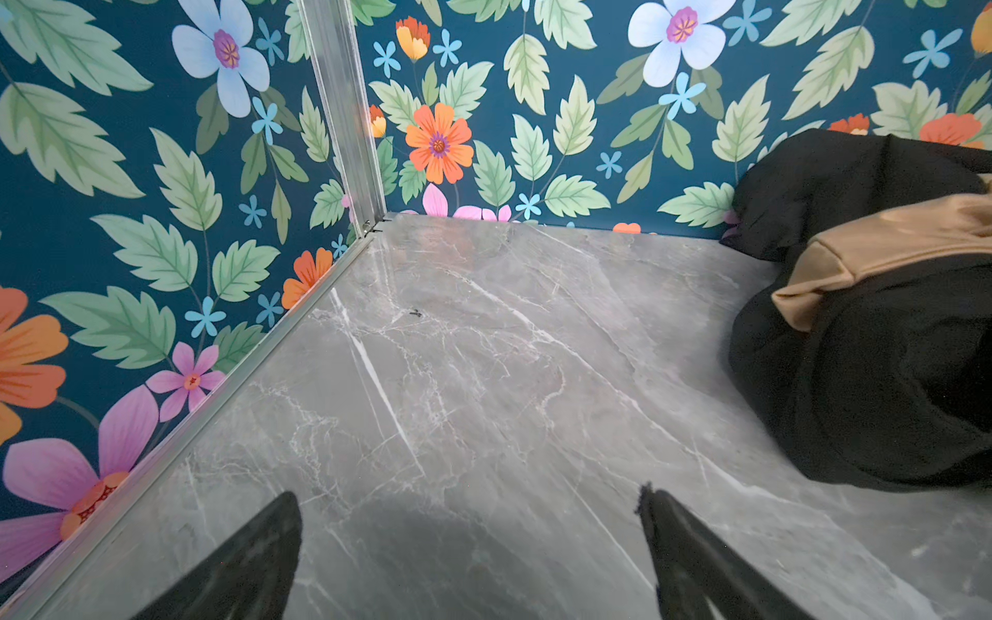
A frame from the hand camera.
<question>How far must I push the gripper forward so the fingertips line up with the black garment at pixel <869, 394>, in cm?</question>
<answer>Roughly 5.2 centimetres</answer>
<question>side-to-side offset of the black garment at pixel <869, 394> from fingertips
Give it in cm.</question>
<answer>Right by 16.6 centimetres</answer>
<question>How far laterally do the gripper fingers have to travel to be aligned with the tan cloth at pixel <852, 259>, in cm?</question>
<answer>Right by 21.1 centimetres</answer>
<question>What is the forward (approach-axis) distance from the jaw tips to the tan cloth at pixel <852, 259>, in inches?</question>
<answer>Roughly 4.7 inches</answer>
